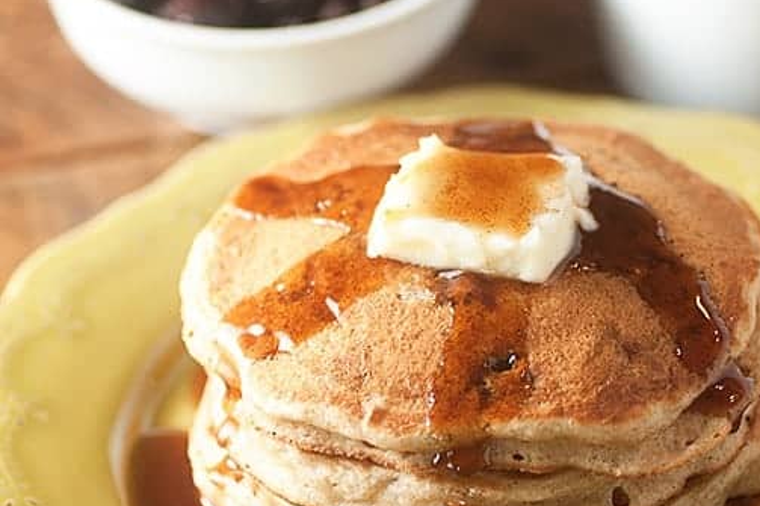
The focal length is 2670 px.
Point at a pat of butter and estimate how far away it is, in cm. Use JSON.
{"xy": [482, 212], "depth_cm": 49.8}
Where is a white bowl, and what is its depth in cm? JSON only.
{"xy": [271, 55], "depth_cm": 61.1}
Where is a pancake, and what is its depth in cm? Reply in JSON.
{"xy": [499, 411], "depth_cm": 47.3}
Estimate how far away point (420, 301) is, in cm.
49.1
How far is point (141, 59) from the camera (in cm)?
61.9
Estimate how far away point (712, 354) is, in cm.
48.7
